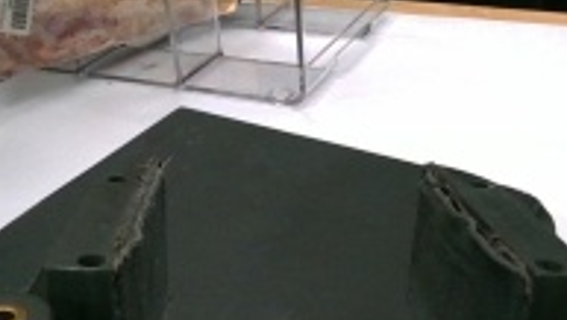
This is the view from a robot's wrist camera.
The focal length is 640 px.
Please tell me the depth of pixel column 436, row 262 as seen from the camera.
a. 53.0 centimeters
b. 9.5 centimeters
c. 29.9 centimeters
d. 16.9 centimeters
b
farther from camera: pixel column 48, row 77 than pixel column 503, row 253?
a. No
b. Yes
b
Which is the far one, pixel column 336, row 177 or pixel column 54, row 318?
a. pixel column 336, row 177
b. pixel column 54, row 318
a
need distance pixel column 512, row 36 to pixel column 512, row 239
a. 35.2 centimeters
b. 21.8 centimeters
a
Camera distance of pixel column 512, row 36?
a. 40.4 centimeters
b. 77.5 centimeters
a
